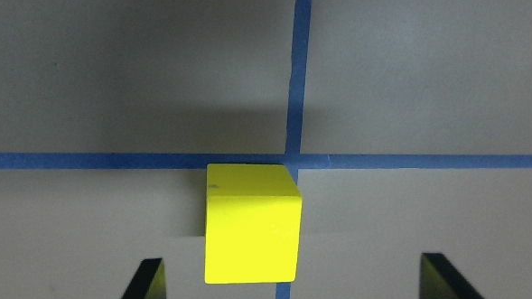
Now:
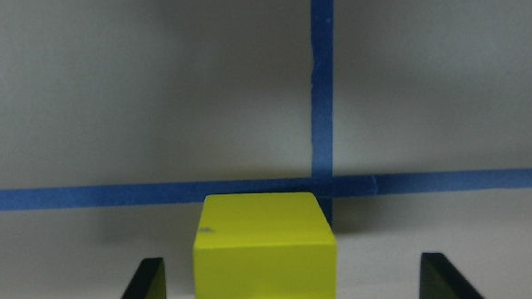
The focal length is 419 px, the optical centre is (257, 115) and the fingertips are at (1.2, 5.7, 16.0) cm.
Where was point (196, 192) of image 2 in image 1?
[200, 161]
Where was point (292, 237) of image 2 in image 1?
[274, 193]
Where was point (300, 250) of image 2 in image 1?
[279, 202]
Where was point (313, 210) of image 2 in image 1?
[287, 176]
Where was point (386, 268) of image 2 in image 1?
[333, 221]
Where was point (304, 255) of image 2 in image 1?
[282, 205]
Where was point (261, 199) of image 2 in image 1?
[249, 167]
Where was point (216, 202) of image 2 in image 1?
[216, 168]
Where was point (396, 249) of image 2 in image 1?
[340, 208]
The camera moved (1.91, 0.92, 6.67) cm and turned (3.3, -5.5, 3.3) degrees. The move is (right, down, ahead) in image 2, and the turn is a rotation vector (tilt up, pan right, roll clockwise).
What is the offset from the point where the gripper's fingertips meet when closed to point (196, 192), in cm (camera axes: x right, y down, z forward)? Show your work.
Match in image 1: (200, 161)
Lens distortion: small
Corrected for the turn = (200, 161) rotated by (-3.3, 5.5, -3.3) degrees = (244, 187)
Disparity in x = 244 - 196 = 48 px
Pixels from centre = 244 - 257 = -13 px
Depth = (focal length * move right - pixels from centre * move ahead) / disparity = (419 * 1.91 - (-13) * 6.67) / 48 = (800.29 - (-86.71)) / 48 = 887 / 48 = 18.5 cm
Right of the camera = (x - centre x) * depth / focal length = (196 - 257) * 18.5 / 419 = -2.7 cm
Down from the camera = (y - centre y) * depth / focal length = (192 - 115) * 18.5 / 419 = 3.4 cm
From the fingertips = (right, down, depth) - fingertips = (-2.7, 3.4, 18.5) - (1.2, 5.7, 16.0) = (-3.9, -2.3, 2.5) cm
Would the fingertips close on that exact spot? no
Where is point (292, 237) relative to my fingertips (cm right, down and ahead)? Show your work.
Match in image 1: (274, 193)
Lens distortion: small
Corrected for the turn = (274, 193) rotated by (-3.3, 5.5, -3.3) degrees = (320, 217)
Disparity in x = 320 - 292 = 28 px
Pixels from centre = 320 - 257 = 63 px
Depth = (focal length * move right - pixels from centre * move ahead) / disparity = (419 * 1.91 - 63 * 6.67) / 28 = (800.29 - 420.21) / 28 = 380.08 / 28 = 13.6 cm
Right of the camera = (x - centre x) * depth / focal length = (292 - 257) * 13.6 / 419 = 1.1 cm
Down from the camera = (y - centre y) * depth / focal length = (237 - 115) * 13.6 / 419 = 4.0 cm
From the fingertips = (right, down, depth) - fingertips = (1.1, 4.0, 13.6) - (1.2, 5.7, 16.0) = (-0.1, -1.7, -2.4) cm
Would the fingertips close on that exact spot? no
